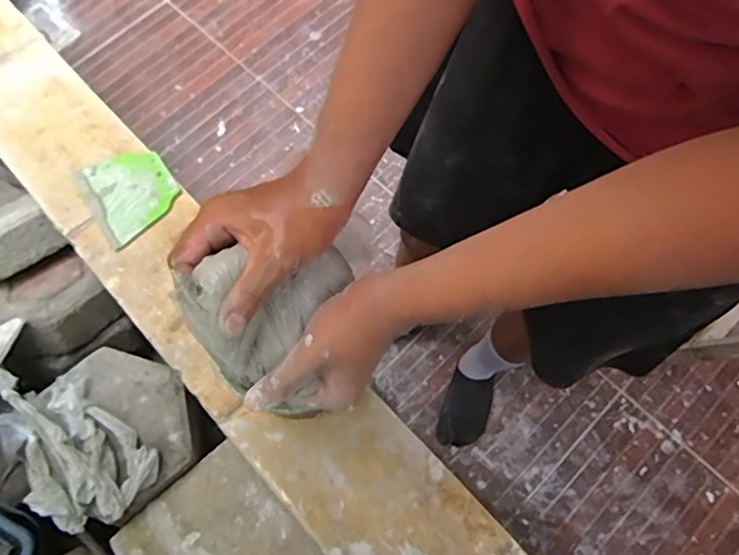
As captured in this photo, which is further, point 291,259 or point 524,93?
point 524,93

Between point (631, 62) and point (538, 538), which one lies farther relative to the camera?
point (538, 538)

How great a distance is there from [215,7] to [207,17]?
0.038 meters

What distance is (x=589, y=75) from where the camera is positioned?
15.91 inches

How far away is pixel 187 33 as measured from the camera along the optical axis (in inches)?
59.72

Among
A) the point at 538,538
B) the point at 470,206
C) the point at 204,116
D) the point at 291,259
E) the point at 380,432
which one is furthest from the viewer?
the point at 204,116

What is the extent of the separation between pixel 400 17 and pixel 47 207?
1.742 ft

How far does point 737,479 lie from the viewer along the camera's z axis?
112.7 cm

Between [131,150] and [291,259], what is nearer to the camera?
[291,259]

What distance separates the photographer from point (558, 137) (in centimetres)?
51.0

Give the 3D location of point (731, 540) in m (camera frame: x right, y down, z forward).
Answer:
(0.708, 0.516, 1.081)

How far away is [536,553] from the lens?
1.076m

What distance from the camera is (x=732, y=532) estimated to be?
108.5cm

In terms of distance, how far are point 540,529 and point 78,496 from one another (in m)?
0.868

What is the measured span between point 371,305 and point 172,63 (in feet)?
4.512

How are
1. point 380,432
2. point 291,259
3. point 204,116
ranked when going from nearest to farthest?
point 291,259, point 380,432, point 204,116

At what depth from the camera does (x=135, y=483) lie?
2.074 ft

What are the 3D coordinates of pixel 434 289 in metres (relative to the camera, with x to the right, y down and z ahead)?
(0.041, 0.008, 0.351)

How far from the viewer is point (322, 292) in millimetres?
379

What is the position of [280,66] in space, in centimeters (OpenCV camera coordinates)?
(-23.9, -55.9, 149.5)

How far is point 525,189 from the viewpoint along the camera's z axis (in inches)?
22.55

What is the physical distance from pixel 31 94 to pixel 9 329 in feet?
1.031

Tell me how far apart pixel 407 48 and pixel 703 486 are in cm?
115.8
